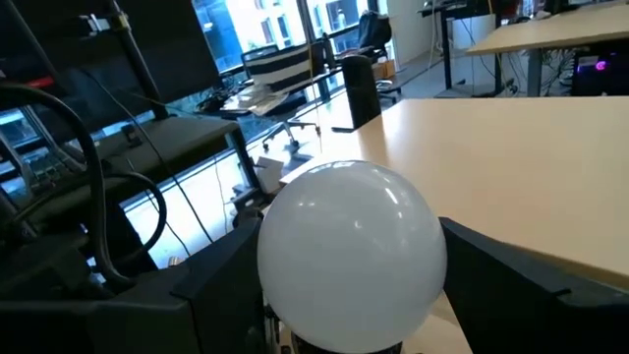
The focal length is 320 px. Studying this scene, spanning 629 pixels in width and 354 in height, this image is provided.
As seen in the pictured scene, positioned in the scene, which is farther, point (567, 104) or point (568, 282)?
point (567, 104)

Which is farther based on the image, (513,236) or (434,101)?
(434,101)

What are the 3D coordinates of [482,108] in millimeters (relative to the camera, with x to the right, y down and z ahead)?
(483, -205, 946)

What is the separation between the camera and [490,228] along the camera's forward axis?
52.8 cm

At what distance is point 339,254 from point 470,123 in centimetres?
90.9

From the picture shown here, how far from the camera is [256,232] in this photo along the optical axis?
0.312 feet

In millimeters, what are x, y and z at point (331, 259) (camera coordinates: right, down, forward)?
(3, 21, 82)

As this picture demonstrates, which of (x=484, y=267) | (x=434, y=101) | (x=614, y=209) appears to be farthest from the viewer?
(x=434, y=101)

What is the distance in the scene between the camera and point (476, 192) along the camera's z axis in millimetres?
618

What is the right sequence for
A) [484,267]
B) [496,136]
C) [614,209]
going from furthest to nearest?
[496,136]
[614,209]
[484,267]

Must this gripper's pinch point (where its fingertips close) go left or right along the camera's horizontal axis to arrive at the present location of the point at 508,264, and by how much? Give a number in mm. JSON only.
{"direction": "right", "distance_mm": 31}

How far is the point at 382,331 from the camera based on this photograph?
83 millimetres

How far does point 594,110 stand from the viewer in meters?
0.78

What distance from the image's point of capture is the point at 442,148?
0.80 metres

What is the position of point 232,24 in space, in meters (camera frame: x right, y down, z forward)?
(-0.924, -1.609, 3.322)

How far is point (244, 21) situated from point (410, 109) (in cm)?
296.3

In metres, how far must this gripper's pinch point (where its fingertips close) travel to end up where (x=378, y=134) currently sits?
0.89

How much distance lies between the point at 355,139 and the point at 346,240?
0.91m

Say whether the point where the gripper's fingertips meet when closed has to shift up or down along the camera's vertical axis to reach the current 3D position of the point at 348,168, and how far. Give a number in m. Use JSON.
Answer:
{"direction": "up", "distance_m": 0.021}

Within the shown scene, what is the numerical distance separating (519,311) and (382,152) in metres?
0.81

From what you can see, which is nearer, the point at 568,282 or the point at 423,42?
the point at 568,282

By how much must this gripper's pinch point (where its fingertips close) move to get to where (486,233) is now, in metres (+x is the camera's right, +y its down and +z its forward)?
(0.264, 0.074, 0.413)

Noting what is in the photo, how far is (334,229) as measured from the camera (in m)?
0.08

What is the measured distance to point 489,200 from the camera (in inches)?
23.17

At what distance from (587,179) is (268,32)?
3.59m

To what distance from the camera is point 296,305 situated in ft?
0.28

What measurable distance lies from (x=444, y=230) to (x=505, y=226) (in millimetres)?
512
